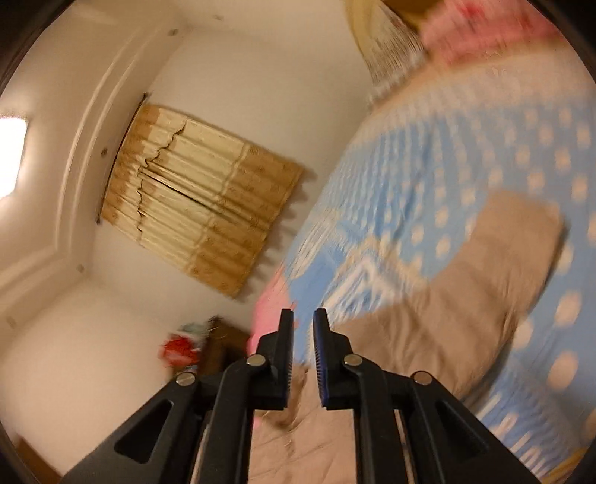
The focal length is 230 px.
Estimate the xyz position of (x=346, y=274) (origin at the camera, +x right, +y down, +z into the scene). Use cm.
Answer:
(11.7, 4.6, 59.0)

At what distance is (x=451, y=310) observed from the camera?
24.1 centimetres

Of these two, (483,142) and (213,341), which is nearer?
(483,142)

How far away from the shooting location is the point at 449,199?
1.106ft

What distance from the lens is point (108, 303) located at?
2.16 m

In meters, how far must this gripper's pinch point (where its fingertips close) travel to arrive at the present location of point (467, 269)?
0.25

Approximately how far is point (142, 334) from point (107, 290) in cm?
89.6

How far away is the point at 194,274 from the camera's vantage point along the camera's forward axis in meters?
2.30

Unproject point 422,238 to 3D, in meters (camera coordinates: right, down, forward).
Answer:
(0.217, -0.034, 0.371)

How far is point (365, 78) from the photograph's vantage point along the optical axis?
1.53m

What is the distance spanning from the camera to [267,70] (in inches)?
62.73

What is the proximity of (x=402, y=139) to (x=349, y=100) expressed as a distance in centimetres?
152.6

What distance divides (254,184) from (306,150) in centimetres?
57.5

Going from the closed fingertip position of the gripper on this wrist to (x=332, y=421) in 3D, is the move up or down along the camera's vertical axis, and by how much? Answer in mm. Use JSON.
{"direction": "down", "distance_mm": 258}

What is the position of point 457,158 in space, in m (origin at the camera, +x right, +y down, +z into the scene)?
(0.309, -0.193, 0.347)

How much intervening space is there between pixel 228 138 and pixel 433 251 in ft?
6.98

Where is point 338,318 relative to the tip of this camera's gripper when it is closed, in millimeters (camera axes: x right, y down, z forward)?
(84, 105, 386)

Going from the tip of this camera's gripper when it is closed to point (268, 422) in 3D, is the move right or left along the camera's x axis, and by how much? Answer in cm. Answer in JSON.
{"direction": "left", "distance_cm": 8.1}

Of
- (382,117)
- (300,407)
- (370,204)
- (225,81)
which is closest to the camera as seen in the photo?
(300,407)

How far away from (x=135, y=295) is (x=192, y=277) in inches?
38.92

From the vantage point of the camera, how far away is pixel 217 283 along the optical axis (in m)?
2.34

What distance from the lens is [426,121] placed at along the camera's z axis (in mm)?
499

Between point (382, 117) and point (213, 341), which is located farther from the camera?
point (213, 341)

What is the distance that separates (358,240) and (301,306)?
31.0 centimetres

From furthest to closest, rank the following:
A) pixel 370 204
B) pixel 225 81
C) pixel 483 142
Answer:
1. pixel 225 81
2. pixel 370 204
3. pixel 483 142

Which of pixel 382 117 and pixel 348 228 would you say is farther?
pixel 382 117

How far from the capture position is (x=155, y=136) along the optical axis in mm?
1794
